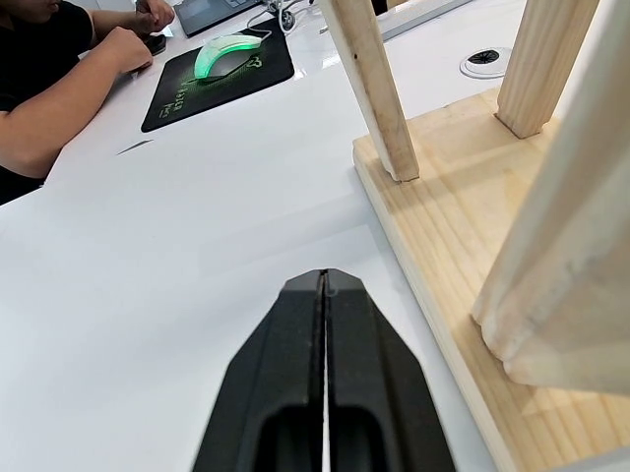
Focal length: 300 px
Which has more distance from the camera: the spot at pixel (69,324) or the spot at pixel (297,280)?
Of the spot at pixel (297,280) and the spot at pixel (69,324), the one farther from the camera is the spot at pixel (69,324).
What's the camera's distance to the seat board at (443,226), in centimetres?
In camera coordinates, the seat board at (443,226) has a depth of 17.5 centimeters.
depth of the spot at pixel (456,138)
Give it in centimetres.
Looking through the camera, the spot at pixel (456,138) is about 21.3 centimeters away.
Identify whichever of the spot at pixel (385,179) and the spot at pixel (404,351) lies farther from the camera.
Of the two, the spot at pixel (385,179) and the spot at pixel (404,351), the farther is the spot at pixel (385,179).
